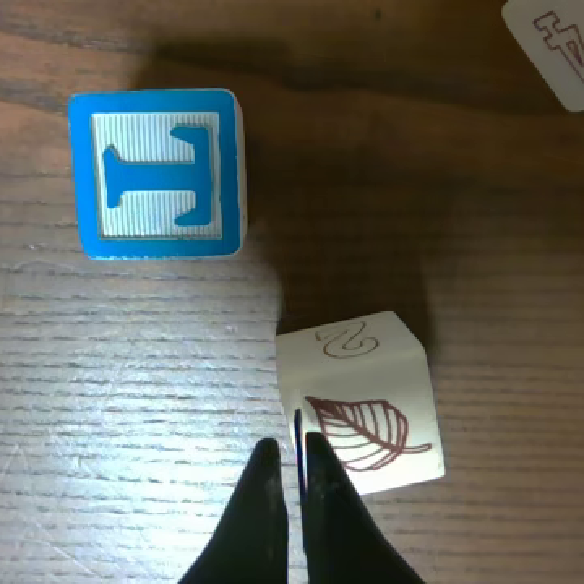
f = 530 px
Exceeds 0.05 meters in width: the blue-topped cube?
no

